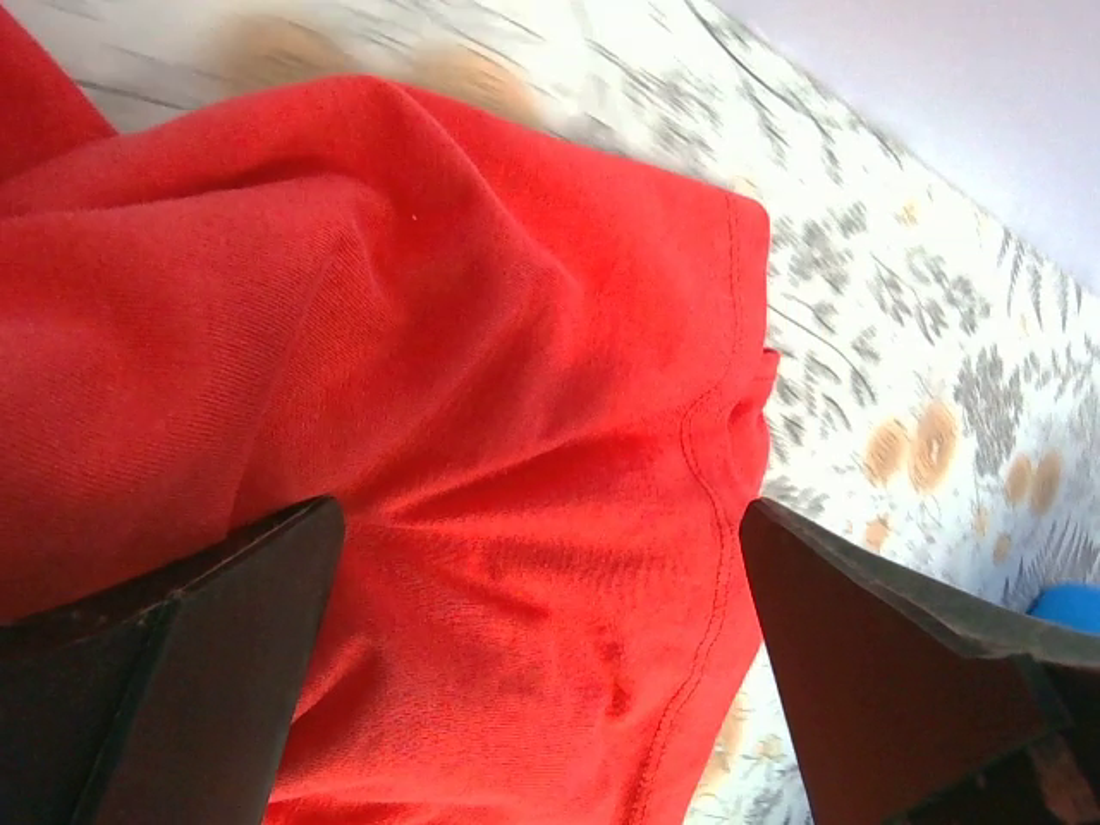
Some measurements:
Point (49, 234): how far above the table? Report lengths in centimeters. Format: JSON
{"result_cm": 3.0}

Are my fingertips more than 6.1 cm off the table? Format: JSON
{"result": false}

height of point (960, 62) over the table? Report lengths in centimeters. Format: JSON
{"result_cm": 3.8}

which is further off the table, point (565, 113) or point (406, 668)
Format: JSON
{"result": "point (406, 668)"}

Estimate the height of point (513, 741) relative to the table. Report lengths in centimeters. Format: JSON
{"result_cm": 3.0}

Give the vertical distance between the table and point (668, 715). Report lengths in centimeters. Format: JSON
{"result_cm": 2.1}

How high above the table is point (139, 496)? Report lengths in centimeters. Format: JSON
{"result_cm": 3.8}

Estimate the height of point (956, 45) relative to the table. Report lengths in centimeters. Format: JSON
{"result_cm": 4.0}

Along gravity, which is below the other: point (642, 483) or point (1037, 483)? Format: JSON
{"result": "point (1037, 483)"}

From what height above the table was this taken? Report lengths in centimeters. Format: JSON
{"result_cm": 14.8}

